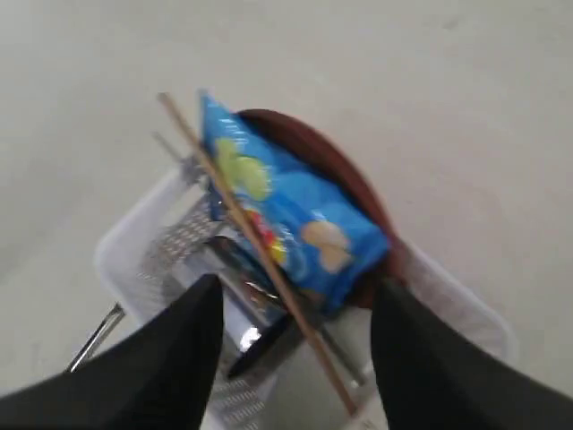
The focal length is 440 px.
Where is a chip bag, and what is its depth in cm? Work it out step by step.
Location: (319, 237)
Edges: (203, 123), (357, 276)
Apparent size = √((357 − 203)² + (276 − 123)²) = 217 px
Physical size ≈ 12.7 cm
Distance from the camera = focal length × physical size ÷ apparent size = 440 × 12.7 ÷ 217 = 25.8 cm
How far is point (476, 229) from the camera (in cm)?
32.7
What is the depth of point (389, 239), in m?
0.221
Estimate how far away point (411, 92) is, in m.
0.376
